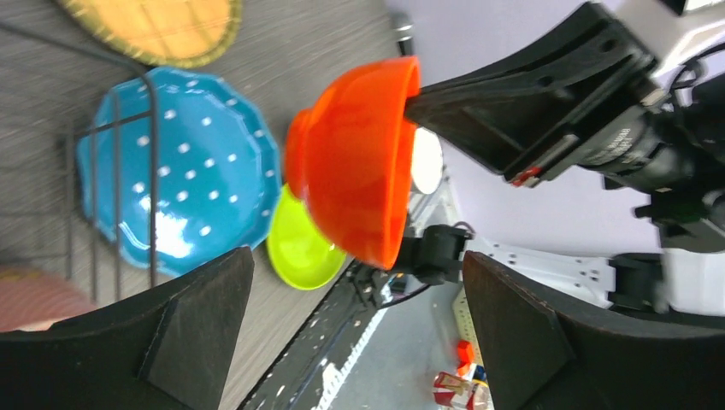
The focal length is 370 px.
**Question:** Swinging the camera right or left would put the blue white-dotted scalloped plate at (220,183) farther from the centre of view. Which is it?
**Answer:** right

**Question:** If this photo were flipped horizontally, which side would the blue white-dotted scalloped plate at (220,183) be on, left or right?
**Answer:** right

